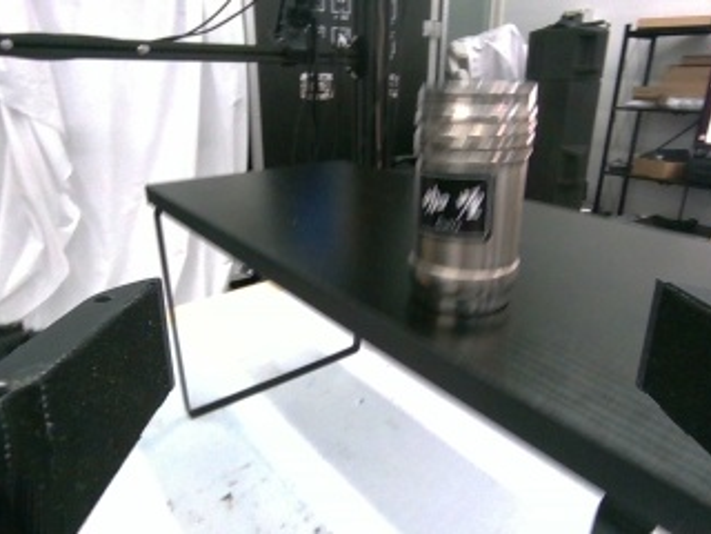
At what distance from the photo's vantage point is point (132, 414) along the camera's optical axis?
7.9 cm

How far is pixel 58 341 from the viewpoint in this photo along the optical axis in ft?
0.224

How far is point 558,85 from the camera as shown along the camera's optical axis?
85.05 inches

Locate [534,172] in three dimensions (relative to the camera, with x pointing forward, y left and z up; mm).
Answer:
(2346, -874, 462)

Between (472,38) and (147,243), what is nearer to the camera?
(147,243)

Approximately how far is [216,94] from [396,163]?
840 mm

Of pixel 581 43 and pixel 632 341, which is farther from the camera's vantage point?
pixel 581 43

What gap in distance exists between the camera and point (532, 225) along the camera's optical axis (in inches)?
11.33

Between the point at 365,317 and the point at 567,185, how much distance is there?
2.413 metres

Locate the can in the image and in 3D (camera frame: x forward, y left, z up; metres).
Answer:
(472, 201), at (0.164, -0.040, 0.022)

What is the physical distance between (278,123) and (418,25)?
0.942m

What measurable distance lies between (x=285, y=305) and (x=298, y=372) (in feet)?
0.563

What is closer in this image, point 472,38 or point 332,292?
point 332,292

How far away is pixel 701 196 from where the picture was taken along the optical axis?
270.2 cm

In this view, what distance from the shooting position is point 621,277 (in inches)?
8.46

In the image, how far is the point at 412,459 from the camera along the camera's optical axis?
15.97 inches

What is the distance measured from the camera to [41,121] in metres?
1.526

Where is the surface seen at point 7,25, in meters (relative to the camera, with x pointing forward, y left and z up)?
(1.450, 1.046, 0.726)
